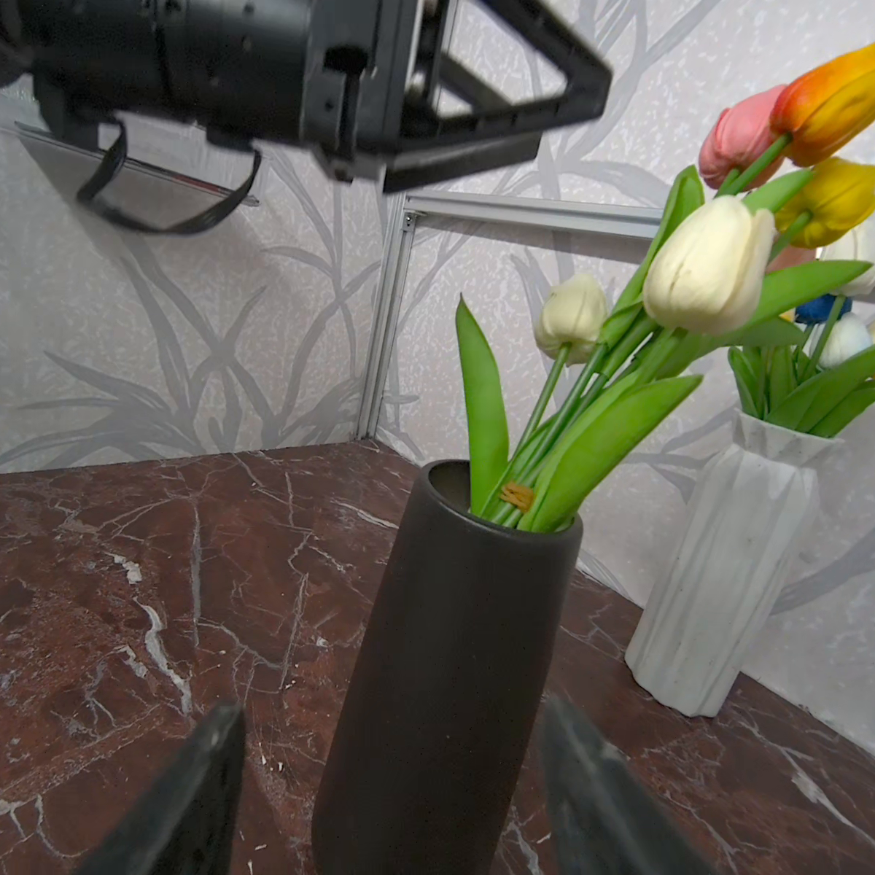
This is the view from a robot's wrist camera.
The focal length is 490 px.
In this photo, the way the black vase at [447, 644] must go, left or right, to reach the flowers is right.
For the flowers at [704, 265] to end up where the white ribbed vase at [720, 577] is, the camera-frame move is 15.8 centimeters right, 15.7 centimeters down and 22.5 centimeters forward.
The vertical direction in the picture that takes the flowers to the black vase at [447, 644] is down.
